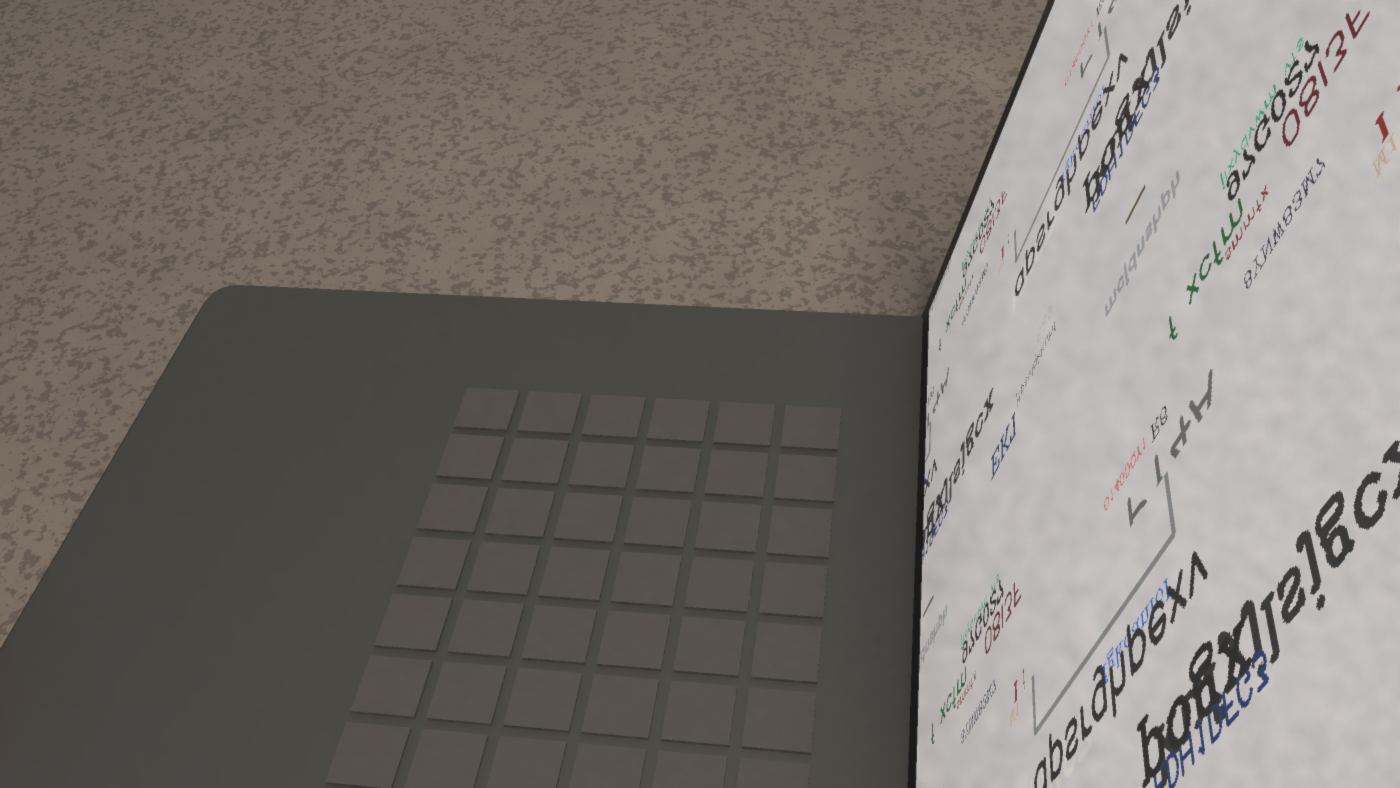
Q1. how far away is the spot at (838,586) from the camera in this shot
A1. Estimated at 34.8 cm.

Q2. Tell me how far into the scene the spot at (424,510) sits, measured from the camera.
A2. The camera is 37.3 cm from the spot at (424,510).

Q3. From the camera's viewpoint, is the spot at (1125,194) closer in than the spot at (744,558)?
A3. yes

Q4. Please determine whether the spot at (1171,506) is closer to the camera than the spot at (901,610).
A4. yes

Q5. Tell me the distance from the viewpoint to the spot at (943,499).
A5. I'd estimate 33.3 cm.

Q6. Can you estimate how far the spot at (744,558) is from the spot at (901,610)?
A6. Just about 4.3 cm.

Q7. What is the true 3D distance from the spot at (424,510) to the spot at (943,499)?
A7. Estimated: 14.1 cm.

